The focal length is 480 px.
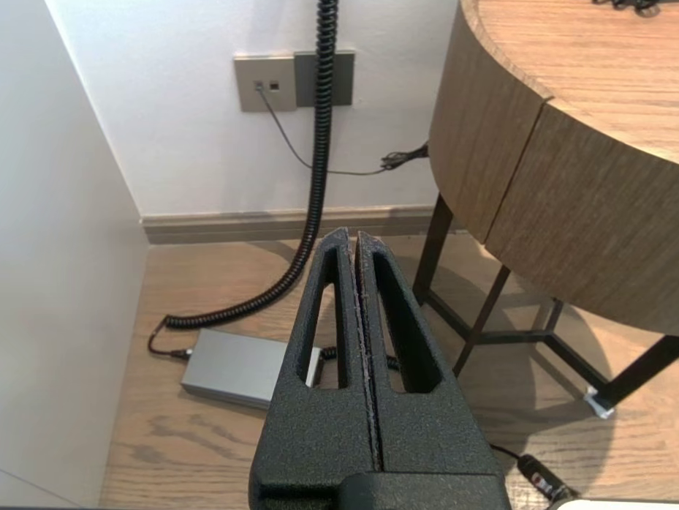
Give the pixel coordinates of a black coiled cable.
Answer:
[319,137]

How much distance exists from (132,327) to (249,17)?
0.55m

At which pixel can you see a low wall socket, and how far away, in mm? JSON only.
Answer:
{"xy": [288, 82], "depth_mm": 687}

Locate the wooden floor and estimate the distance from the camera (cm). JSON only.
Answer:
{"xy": [196, 445], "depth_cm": 70.4}

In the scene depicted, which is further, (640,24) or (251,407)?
(251,407)

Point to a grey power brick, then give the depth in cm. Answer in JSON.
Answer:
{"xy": [235, 365], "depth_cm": 72.7}

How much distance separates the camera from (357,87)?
71.1 centimetres

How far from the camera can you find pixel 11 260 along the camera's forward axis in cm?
47.6

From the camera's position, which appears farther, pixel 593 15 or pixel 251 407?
pixel 251 407

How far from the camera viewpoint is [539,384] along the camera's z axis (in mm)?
798

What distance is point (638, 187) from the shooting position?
11.55 inches

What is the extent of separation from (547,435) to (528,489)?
0.337ft

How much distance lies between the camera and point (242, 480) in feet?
2.22

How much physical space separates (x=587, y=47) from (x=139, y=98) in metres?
0.58

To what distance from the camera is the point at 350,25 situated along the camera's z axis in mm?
632

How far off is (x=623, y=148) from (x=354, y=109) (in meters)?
0.51

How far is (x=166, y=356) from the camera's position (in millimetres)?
792

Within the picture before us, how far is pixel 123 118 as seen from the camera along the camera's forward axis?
0.71 meters

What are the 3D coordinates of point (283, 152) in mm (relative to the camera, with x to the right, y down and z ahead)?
(-96, -173, 798)

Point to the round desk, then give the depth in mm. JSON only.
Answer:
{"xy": [612, 211], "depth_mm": 313}

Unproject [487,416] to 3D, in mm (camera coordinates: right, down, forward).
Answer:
(234, 257, 763)
